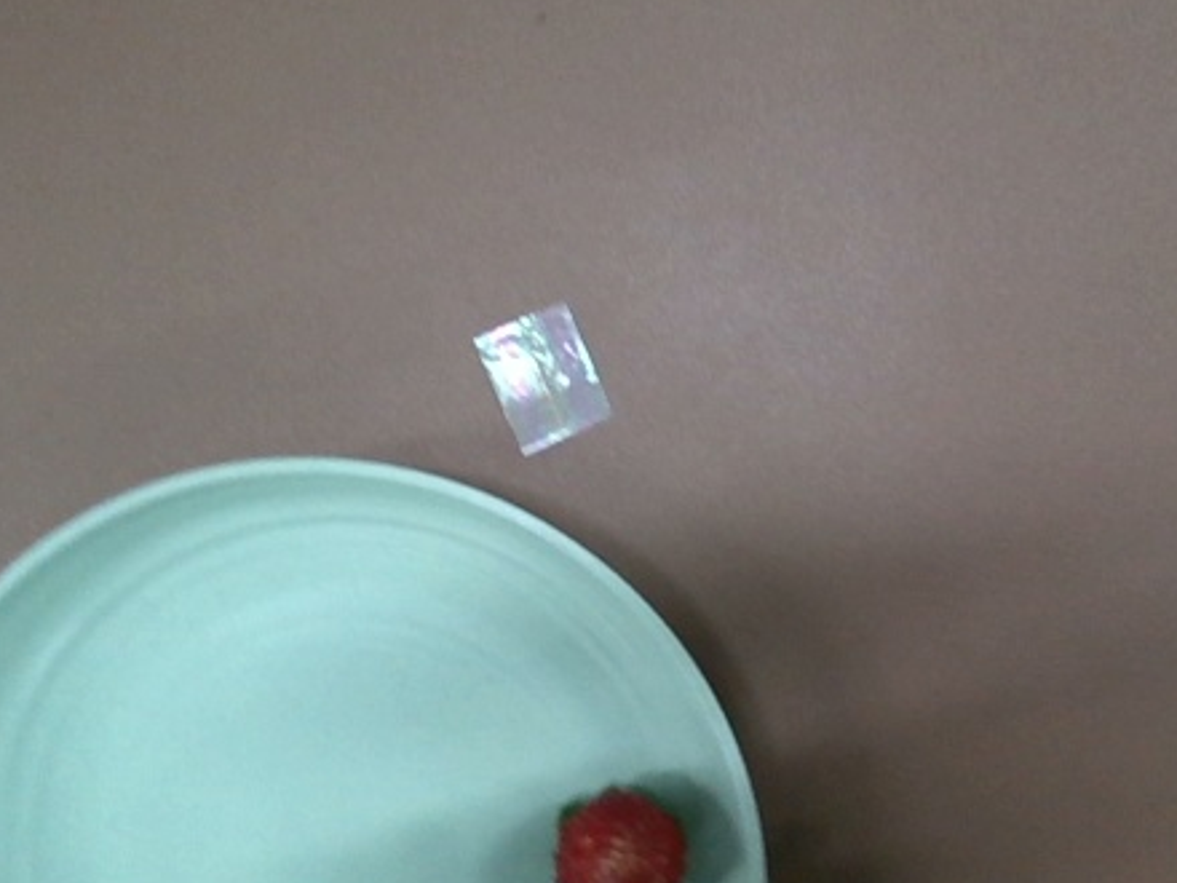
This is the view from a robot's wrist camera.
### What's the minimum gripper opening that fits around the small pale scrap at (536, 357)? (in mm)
24 mm.

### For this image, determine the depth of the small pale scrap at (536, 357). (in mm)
246 mm.

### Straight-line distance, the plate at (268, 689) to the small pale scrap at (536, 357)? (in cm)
10.2 cm.

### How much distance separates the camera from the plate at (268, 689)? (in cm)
24.8 cm.

